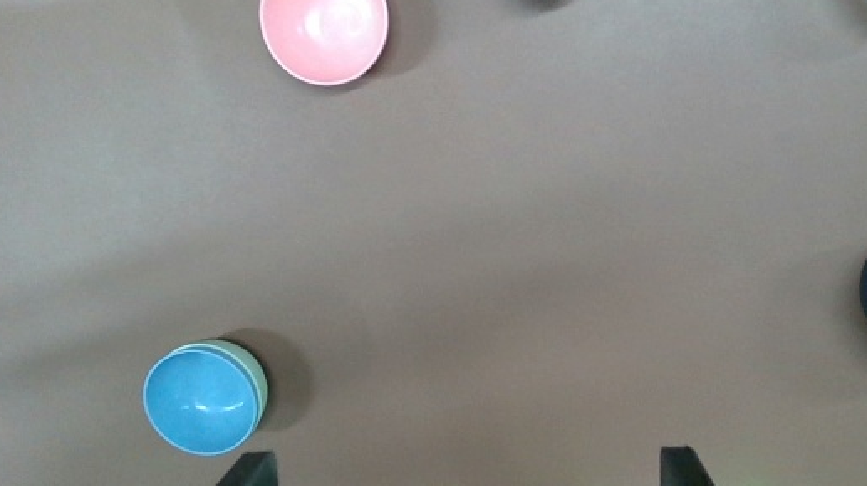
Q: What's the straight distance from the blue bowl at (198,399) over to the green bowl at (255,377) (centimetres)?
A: 8.7 centimetres
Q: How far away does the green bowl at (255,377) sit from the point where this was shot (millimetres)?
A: 766 millimetres
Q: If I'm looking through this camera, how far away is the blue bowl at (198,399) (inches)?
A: 31.0 inches
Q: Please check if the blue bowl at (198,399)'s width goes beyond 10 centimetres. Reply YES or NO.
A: YES
